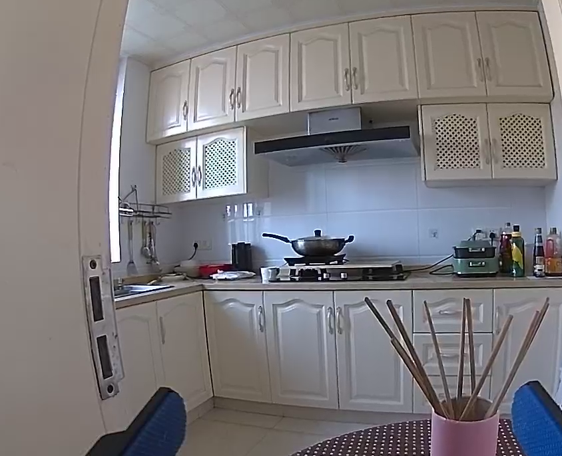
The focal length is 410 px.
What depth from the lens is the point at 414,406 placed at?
188.4 centimetres

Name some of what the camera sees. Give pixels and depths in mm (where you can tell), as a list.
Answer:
- pink cup [463,453]: 363 mm
- wooden chopsticks [463,353]

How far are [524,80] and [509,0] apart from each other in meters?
0.492

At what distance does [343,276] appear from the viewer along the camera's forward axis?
7.107ft

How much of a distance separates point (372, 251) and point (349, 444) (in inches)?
78.97

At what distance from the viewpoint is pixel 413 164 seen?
2391mm

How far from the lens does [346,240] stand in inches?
93.12

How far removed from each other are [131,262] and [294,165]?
4.014ft

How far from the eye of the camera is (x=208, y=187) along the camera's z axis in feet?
8.754

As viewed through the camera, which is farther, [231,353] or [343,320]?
[231,353]

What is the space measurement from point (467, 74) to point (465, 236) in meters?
0.954

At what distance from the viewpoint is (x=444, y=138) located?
2099mm

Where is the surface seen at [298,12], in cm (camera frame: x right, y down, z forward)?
(5.8, -125.8, 217.3)

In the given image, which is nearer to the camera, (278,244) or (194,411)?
(194,411)

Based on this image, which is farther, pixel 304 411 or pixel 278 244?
pixel 278 244

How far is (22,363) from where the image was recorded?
0.272m

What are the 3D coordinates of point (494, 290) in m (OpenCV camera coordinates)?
(0.995, 0.280, 1.739)

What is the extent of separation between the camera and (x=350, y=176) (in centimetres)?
254.5
